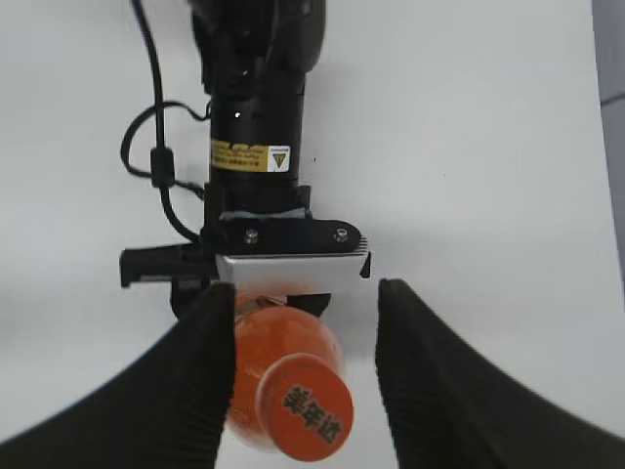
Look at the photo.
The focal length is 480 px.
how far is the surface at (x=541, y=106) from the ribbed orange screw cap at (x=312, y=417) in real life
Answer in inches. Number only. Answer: 16.7
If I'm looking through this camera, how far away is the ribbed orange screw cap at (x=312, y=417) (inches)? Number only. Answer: 5.8
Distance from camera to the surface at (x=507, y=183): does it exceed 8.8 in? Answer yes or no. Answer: Yes
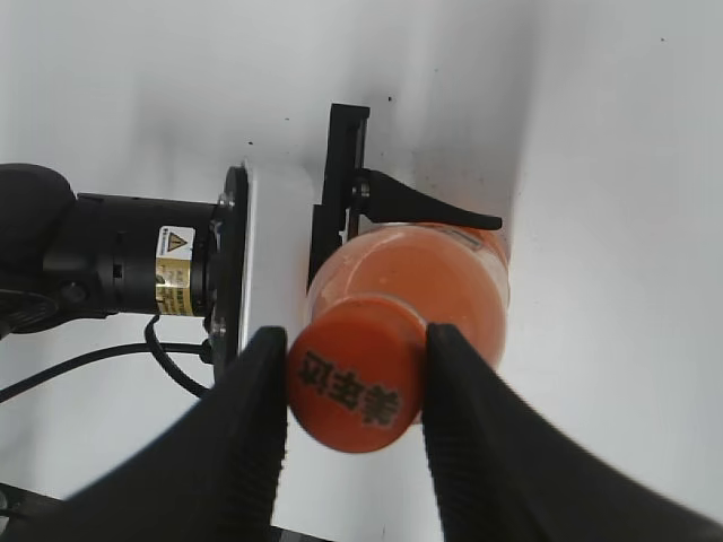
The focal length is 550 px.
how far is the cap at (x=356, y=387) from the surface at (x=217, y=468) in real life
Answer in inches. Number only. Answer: 1.6
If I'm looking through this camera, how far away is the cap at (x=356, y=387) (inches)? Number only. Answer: 4.2
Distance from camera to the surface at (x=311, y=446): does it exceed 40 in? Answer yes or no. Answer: No
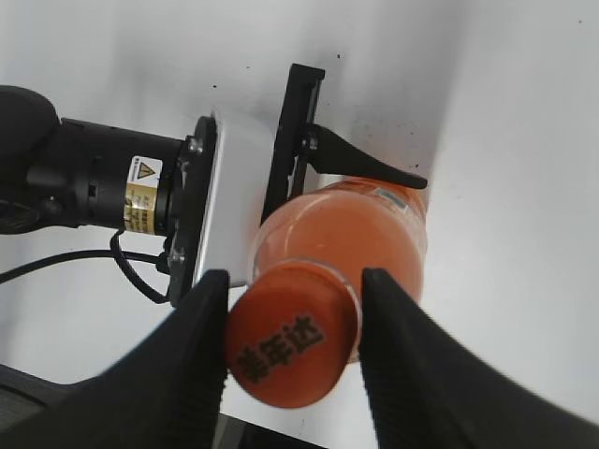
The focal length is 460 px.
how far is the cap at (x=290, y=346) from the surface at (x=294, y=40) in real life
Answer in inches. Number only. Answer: 11.0
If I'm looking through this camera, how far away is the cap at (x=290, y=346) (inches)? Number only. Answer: 4.0
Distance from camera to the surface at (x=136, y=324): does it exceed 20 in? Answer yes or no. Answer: No
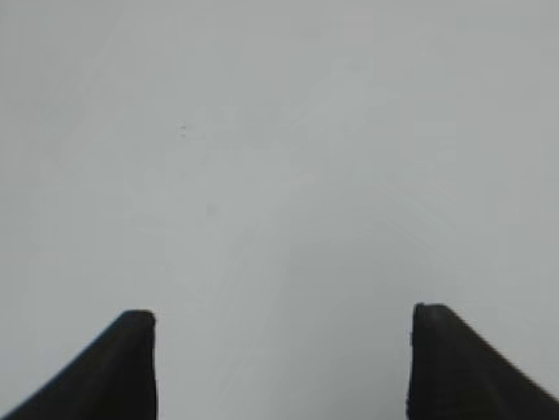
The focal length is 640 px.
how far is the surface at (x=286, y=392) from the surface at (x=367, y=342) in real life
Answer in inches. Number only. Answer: 2.1
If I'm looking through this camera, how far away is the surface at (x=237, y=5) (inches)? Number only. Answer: 21.7
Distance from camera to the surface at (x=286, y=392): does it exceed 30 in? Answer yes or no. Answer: No
